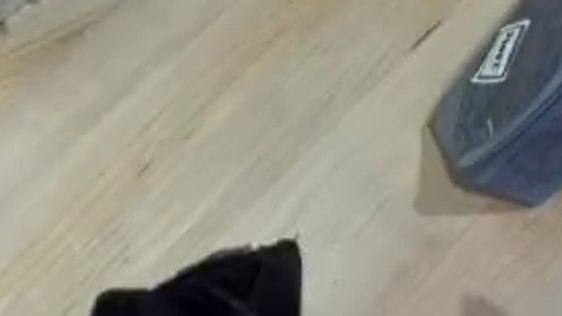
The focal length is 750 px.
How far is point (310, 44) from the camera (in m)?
0.422
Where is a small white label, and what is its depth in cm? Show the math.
Position in the image: (495, 66)
Endpoints: (485, 83), (521, 21)
Size in pixels = √((521 − 485)² + (83 − 21)²) = 72 px
Actual size ≈ 3.7 cm
Distance = focal length × actual size ÷ size in pixels = 750 × 3.7 ÷ 72 = 38.5 cm
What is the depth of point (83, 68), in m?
0.408
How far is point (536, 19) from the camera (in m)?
0.373
